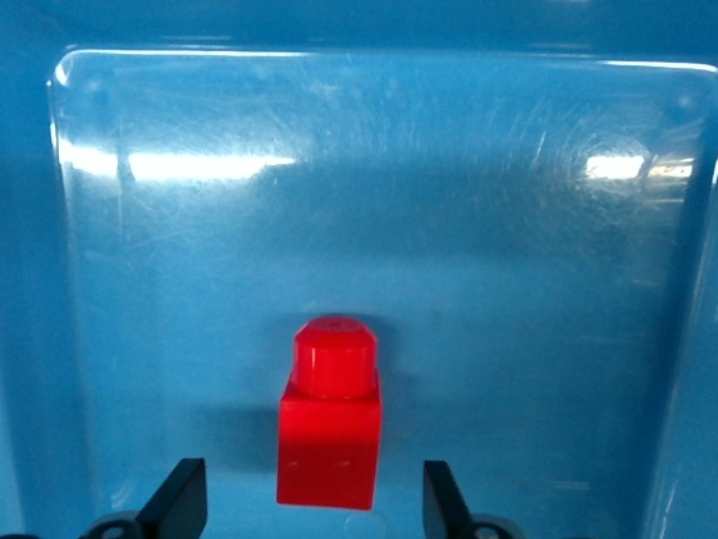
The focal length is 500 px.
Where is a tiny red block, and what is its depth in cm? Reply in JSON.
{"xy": [330, 423], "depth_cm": 15.1}
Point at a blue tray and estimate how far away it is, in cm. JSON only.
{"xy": [8, 256], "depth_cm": 15.2}
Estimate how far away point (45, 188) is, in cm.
16.0
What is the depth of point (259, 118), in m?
0.158
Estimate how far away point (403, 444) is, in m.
0.187
